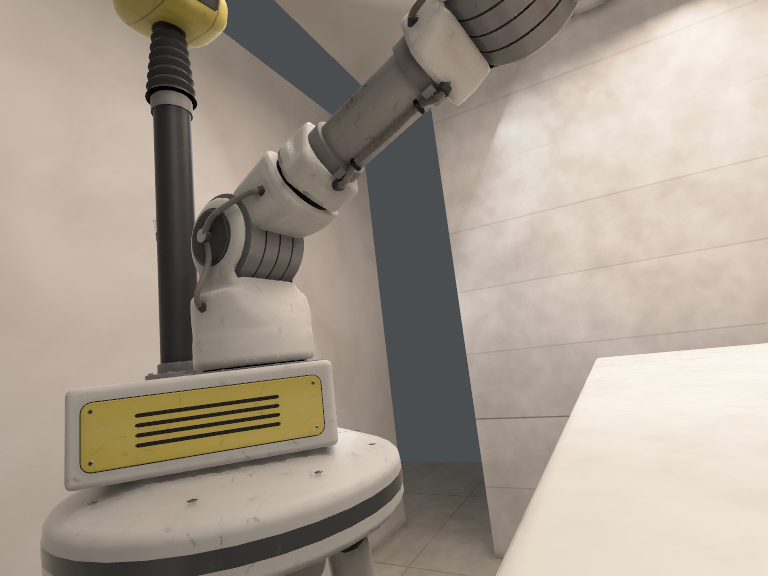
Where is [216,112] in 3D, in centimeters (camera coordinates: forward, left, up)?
(163.9, 65.8, 68.9)

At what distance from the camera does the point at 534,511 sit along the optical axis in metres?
0.226

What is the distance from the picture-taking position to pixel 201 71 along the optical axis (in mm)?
1608

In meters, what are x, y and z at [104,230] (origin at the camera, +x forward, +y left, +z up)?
(1.183, 0.792, 0.163)

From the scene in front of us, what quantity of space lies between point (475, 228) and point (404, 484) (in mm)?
2014

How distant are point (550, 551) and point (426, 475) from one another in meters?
3.298

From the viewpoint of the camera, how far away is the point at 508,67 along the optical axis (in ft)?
6.611

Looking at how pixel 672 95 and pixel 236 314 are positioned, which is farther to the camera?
pixel 672 95

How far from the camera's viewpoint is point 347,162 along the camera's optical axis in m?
0.409

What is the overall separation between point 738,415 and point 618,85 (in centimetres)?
183.6

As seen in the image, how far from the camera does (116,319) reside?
1.170 meters

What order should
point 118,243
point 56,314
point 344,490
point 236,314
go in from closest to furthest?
1. point 344,490
2. point 236,314
3. point 56,314
4. point 118,243

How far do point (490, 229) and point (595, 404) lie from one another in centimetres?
154.9

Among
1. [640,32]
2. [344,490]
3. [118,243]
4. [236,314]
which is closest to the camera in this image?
[344,490]

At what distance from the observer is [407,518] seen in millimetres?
2412

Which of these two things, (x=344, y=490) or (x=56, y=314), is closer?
(x=344, y=490)

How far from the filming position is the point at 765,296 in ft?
4.904

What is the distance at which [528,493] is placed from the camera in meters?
1.813

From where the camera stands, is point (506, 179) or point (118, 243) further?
point (506, 179)

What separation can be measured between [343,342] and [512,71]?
5.114 ft

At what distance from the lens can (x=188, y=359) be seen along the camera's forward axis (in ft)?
1.849

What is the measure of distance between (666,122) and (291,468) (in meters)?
1.981

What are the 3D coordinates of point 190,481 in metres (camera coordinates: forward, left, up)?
(0.340, 0.158, -0.158)
